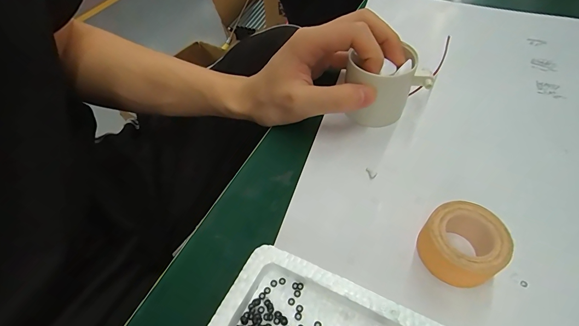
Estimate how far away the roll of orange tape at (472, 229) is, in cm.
19.5
